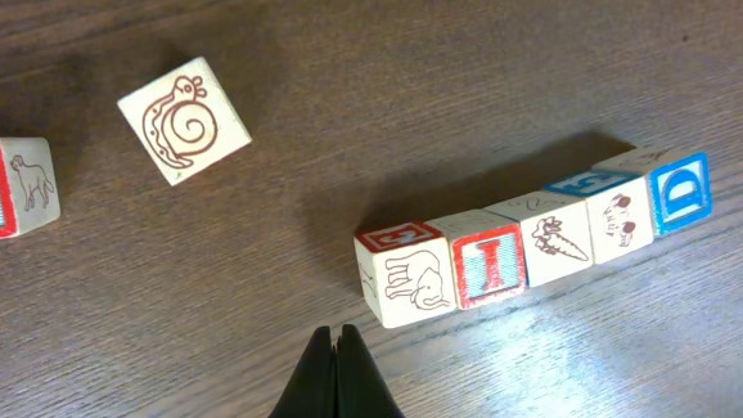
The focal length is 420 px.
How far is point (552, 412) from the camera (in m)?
0.219
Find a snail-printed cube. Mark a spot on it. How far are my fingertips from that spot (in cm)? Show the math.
Where the fingertips would meet: at (335, 348), depth ≈ 9.5 cm
Snail-printed cube: at (180, 113), depth ≈ 13.0 cm
Ahead = object depth - fingertip depth = 13.0 - 9.5 = 3.5 cm
Right of the fingertips ≈ -4.9 cm
Down from the fingertips ≈ -6.1 cm
Total distance = sqrt(ahead^2 + right^2 + down^2) = sqrt(3.5^2 + (-4.9)^2 + (-6.1)^2) = 8.6 cm
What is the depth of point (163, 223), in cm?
16.3
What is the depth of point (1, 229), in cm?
12.4
